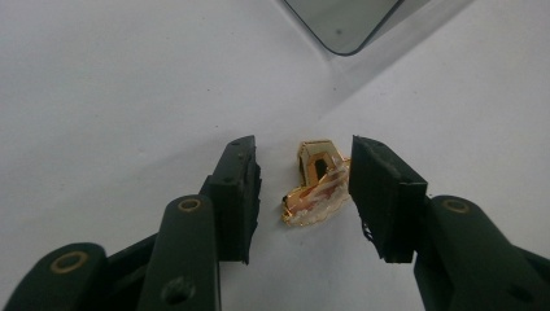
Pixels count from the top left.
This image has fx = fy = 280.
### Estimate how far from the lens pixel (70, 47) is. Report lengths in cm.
11

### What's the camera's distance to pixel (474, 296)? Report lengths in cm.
5

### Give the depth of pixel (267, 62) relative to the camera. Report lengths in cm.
13

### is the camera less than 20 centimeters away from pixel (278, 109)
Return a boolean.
True

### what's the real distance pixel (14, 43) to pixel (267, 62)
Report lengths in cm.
10

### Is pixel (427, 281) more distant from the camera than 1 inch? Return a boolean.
True

